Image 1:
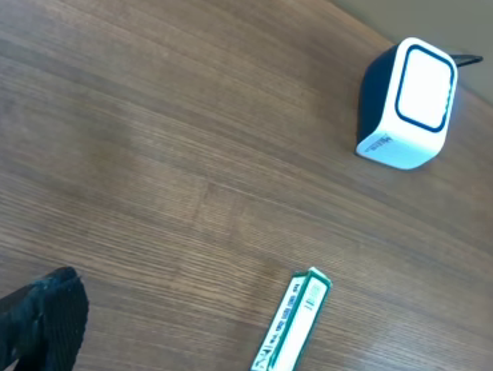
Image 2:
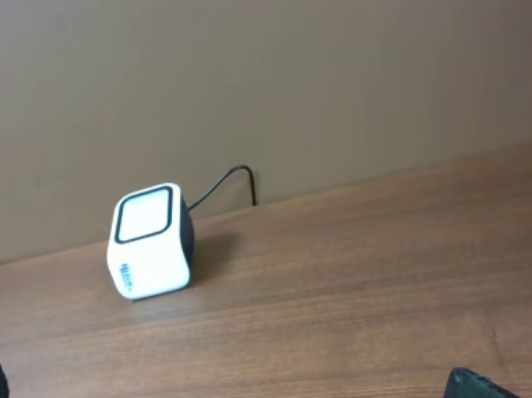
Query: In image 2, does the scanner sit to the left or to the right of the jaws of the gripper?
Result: Left
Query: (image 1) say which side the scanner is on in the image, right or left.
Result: Right
